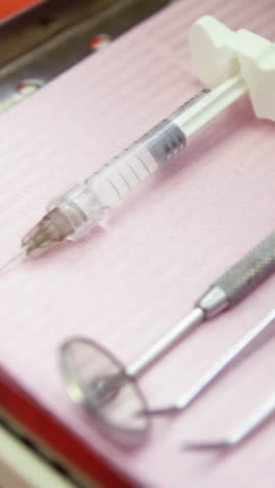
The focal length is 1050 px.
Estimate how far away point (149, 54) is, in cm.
27.5
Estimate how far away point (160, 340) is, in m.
0.21
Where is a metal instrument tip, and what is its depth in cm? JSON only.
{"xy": [207, 445], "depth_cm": 19.1}
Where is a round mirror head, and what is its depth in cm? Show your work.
Position in the image: (104, 391)
Edge pixels: (68, 341), (143, 441)
Apparent size = √((143 - 68)² + (441 - 341)²) = 125 px
Physical size ≈ 2.3 cm
Distance = focal length · physical size / apparent size = 1050 · 2.3 / 125 = 19.3 cm
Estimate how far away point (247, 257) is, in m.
0.22
